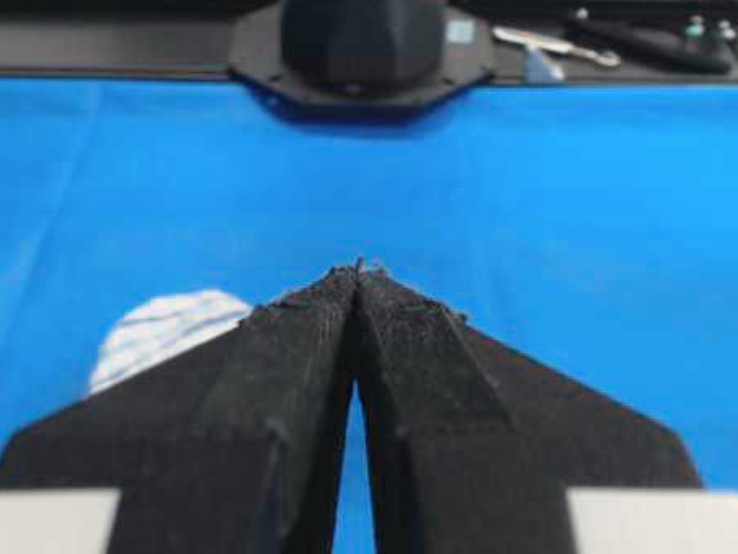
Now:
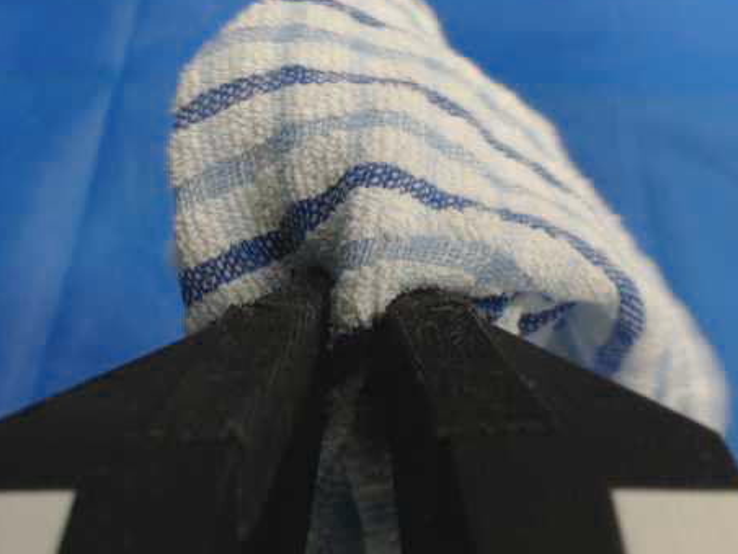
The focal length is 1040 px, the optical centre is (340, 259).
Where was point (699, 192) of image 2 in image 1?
[538, 284]
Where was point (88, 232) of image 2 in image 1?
[21, 322]
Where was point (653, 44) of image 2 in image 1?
[499, 190]
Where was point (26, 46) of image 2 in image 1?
out of view
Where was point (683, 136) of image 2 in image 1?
[524, 248]
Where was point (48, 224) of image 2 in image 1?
out of view
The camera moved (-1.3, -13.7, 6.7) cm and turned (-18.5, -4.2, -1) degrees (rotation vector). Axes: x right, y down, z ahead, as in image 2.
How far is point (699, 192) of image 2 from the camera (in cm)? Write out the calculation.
Same point in image 1: (538, 284)
Lens distortion: small
Without the rotation = (538, 284) rotated by (18.5, 4.2, 1) degrees = (633, -60)
Parallax in y = -60 − 192 = -252 px
Pixels from centre = -60 − 259 = -319 px
Depth = (focal length × move down − pixels from centre × move ahead) / parallax = (1040 × (-13.7) − (-319) × 6.7) / (-252) = (-14248 − (-2137.3)) / (-252) = -12110.7 / (-252) = 48.1 cm
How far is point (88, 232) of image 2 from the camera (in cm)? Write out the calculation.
Same point in image 1: (21, 322)
Lens distortion: small
Without the rotation = (21, 322) rotated by (18.5, 4.2, 1) degrees = (96, -23)
Parallax in y = -23 − 232 = -255 px
Pixels from centre = -23 − 259 = -282 px
Depth = (focal length × move down − pixels from centre × move ahead) / parallax = (1040 × (-13.7) − (-282) × 6.7) / (-255) = (-14248 − (-1889.4)) / (-255) = -12358.6 / (-255) = 48.5 cm
